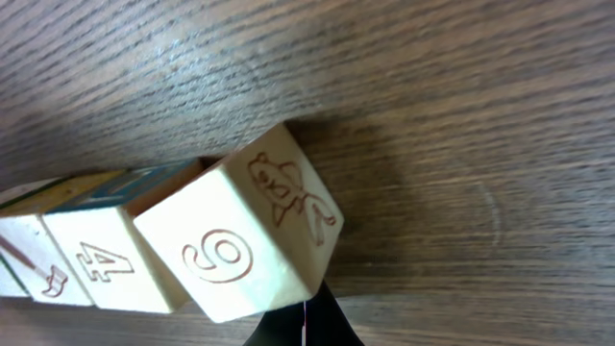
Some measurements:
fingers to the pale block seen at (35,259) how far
Close to 7.4 cm.
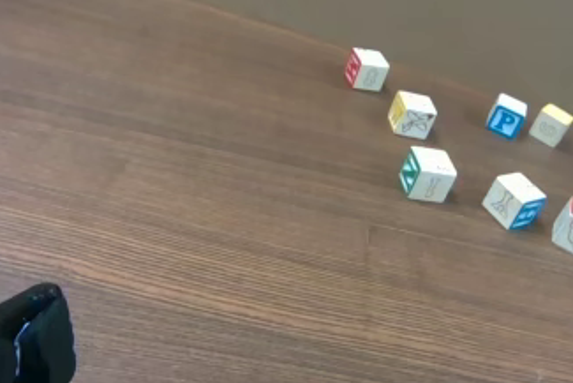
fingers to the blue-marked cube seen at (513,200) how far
Close to 35.9 cm.
